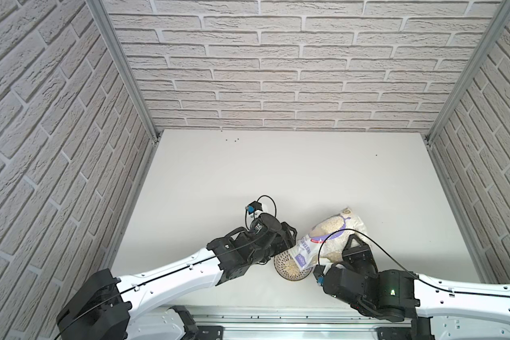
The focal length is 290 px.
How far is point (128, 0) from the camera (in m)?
0.854
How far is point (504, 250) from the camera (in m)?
0.867
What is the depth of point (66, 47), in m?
0.748
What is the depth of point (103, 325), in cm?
40.5
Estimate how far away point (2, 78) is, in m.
0.566
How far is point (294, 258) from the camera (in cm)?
76.5
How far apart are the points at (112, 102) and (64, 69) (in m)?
0.226
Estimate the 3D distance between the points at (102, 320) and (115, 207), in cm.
65.5
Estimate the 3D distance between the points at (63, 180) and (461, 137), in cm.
127.2
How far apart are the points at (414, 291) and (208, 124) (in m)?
0.974
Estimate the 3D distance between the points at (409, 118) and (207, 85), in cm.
81.8
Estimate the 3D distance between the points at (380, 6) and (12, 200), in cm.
103.7
